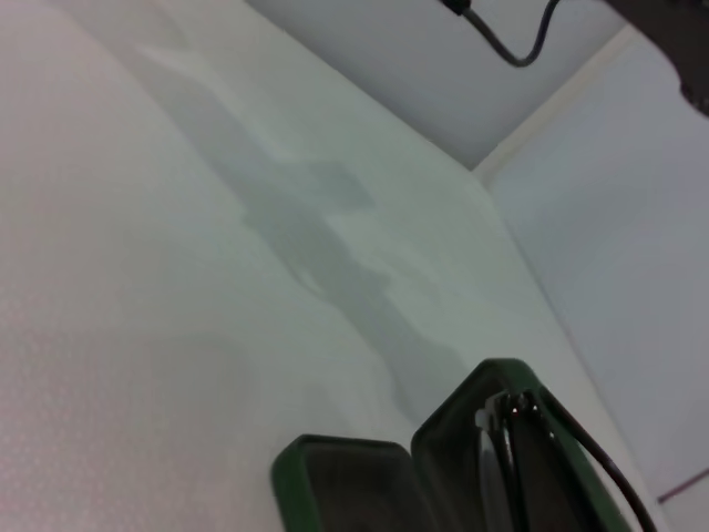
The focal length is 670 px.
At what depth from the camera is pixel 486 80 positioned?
0.667 m

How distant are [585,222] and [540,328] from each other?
0.377ft

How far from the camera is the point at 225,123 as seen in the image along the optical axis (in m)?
0.381

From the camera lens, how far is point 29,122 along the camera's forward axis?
267 millimetres

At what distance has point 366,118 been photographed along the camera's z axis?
589 millimetres

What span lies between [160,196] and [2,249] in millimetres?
82

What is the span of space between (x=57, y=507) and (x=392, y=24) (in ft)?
1.713

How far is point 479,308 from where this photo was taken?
486mm

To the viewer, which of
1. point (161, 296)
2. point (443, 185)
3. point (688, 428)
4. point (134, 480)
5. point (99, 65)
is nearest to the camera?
point (134, 480)

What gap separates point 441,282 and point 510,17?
0.994ft

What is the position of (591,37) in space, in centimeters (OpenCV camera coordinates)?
(22.1, -22.3, 65.3)

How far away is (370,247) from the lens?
418 millimetres

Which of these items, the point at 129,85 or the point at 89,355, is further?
the point at 129,85

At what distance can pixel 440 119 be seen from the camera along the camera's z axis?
0.687 m

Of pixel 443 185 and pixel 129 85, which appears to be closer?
pixel 129 85

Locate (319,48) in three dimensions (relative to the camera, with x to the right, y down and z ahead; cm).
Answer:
(-3.8, -19.6, 59.9)

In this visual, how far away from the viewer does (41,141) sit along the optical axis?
0.870 feet

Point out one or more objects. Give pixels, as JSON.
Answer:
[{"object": "glasses", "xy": [505, 426]}, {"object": "open case", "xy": [343, 488]}]
